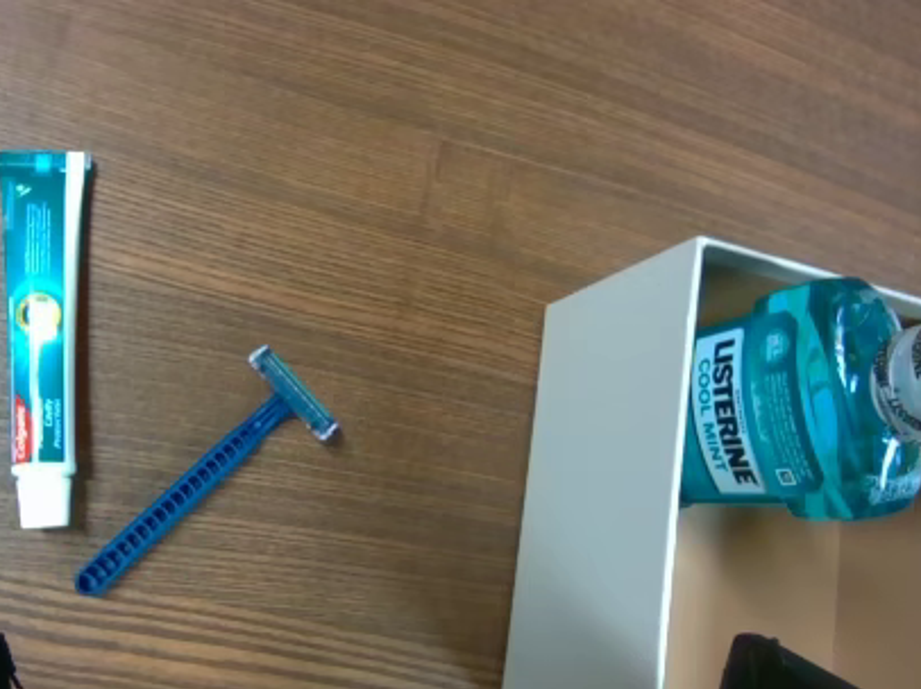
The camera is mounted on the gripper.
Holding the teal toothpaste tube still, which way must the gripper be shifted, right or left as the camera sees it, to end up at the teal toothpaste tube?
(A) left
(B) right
A
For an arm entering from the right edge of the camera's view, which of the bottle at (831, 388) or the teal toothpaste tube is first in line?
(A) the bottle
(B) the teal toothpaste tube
A
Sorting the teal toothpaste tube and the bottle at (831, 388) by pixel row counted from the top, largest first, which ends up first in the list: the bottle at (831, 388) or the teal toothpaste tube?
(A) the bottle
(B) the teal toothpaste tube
A
